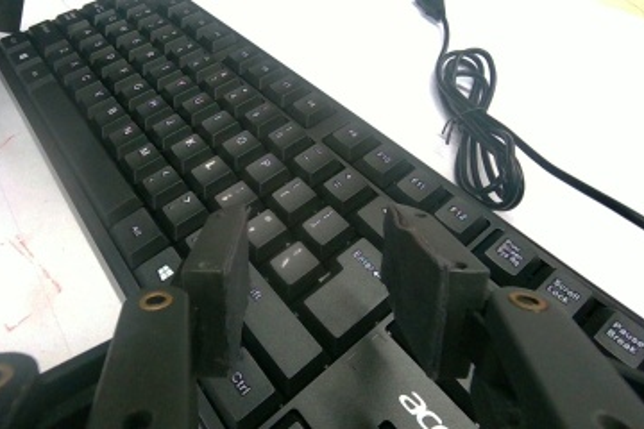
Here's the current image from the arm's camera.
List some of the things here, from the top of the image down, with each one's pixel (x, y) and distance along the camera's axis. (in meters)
- black plastic object: [215, 272]; 0.090 m
- black plastic object: [433, 281]; 0.091 m
- black plastic object: [147, 379]; 0.066 m

